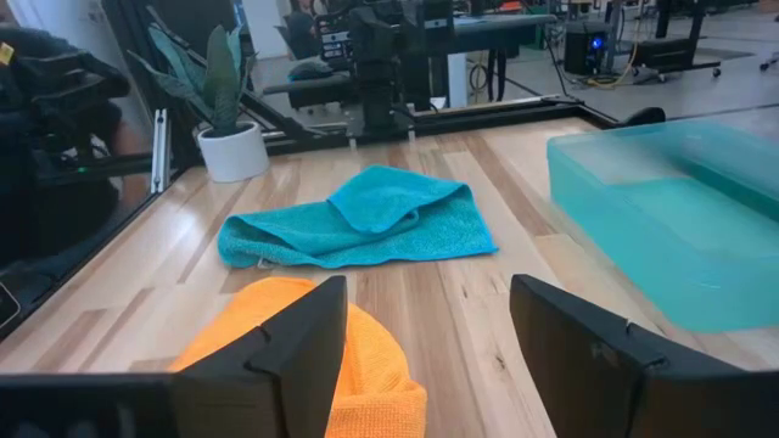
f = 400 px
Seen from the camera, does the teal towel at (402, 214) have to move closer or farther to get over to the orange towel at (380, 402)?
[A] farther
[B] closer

[B]

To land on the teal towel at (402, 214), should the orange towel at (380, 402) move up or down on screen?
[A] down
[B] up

[B]

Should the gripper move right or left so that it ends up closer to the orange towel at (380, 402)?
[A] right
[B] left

[B]

